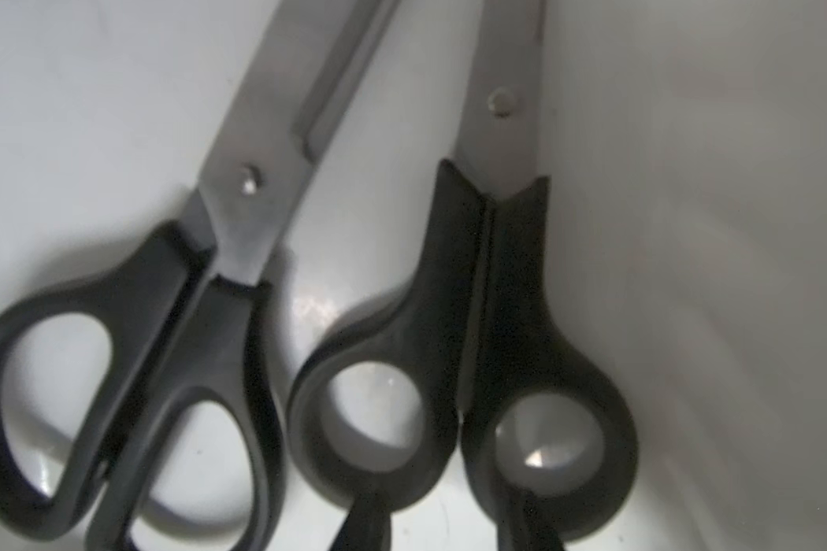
In the end effector frame, the vertical misalignment between the approach axis and the black scissors at (179, 300) is 3 centimeters up.
The fingertips would come level with the black scissors at (179, 300) after a forward move of 2 centimeters.
For alignment with the black scissors at (179, 300), the direction of travel is left.
